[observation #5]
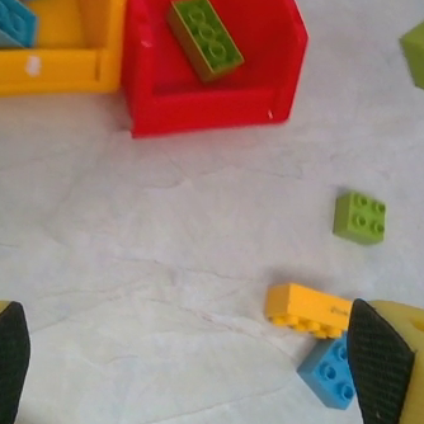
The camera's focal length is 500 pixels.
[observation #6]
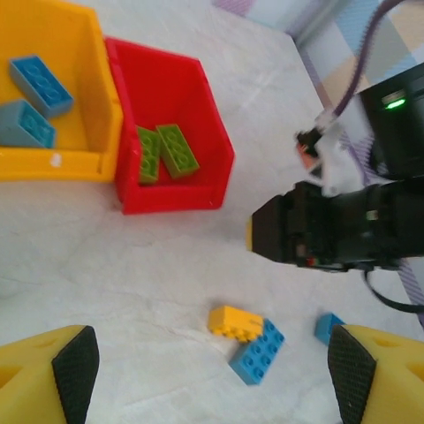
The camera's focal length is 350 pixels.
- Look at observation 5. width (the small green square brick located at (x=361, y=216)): 3.7 cm.
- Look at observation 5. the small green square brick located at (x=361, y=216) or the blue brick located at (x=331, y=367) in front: The blue brick.
